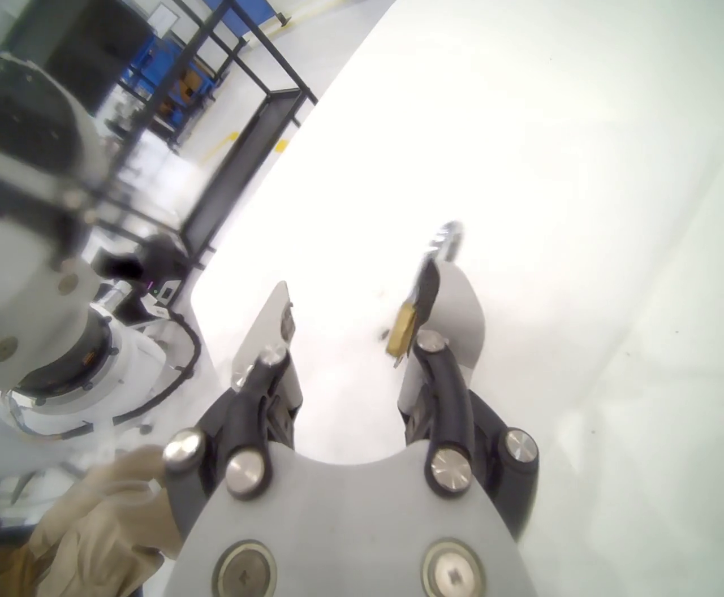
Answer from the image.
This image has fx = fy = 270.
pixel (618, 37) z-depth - 17.3 centimeters
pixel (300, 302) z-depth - 26.5 centimeters
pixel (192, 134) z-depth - 284.7 centimeters
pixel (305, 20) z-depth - 245.2 centimeters
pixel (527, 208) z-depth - 17.3 centimeters
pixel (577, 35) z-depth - 19.2 centimeters
